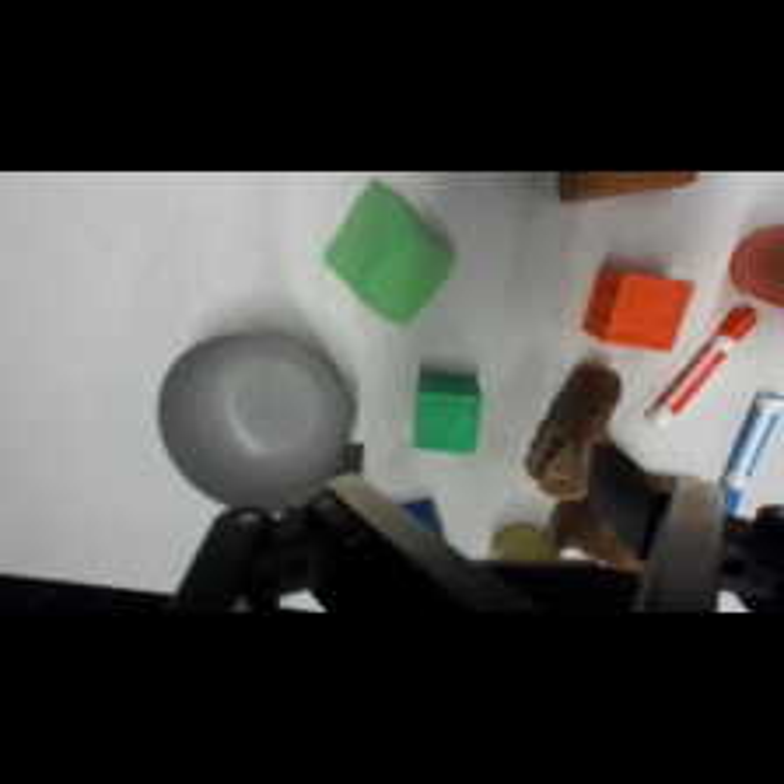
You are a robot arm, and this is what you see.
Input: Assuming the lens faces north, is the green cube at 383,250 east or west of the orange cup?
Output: west
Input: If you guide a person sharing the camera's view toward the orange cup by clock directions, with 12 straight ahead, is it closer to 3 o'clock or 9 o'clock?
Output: 3 o'clock
